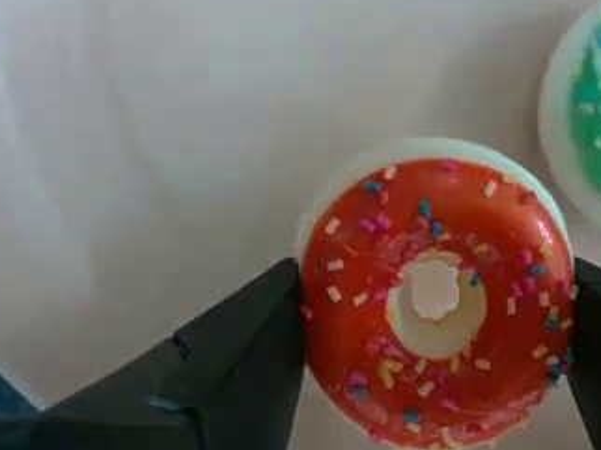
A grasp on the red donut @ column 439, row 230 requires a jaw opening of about 4.0 cm.
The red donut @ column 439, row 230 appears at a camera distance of 8.9 cm.
